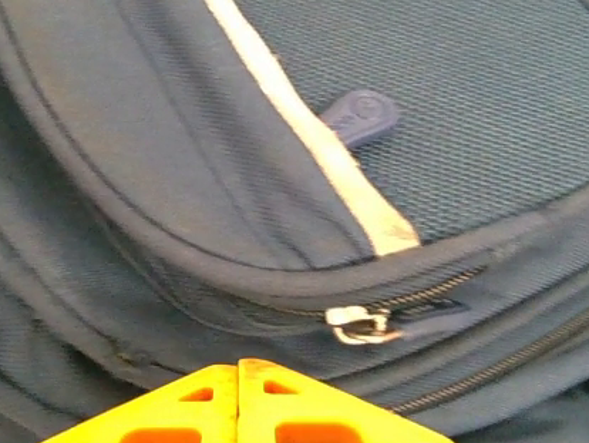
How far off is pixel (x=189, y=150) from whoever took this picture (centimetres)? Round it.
~11 cm
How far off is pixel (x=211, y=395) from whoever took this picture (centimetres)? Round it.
~8 cm
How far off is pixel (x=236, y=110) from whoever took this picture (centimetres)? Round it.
~11 cm
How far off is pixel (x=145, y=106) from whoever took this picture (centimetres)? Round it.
~11 cm
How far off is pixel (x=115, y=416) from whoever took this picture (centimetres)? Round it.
~7 cm
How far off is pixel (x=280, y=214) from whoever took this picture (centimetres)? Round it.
~10 cm
